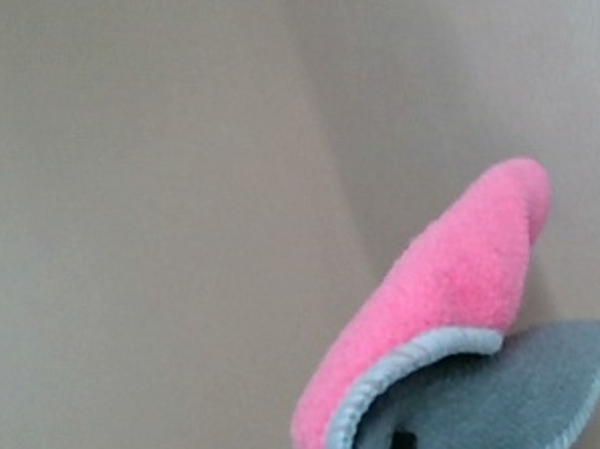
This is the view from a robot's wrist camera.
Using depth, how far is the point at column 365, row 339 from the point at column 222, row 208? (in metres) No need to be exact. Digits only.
0.35

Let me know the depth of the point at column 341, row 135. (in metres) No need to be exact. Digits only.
0.48

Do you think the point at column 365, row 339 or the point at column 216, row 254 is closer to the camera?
point at column 365, row 339

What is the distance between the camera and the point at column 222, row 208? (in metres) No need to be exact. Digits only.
0.51

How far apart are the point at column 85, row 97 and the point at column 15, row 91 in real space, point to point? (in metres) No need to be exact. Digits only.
0.06

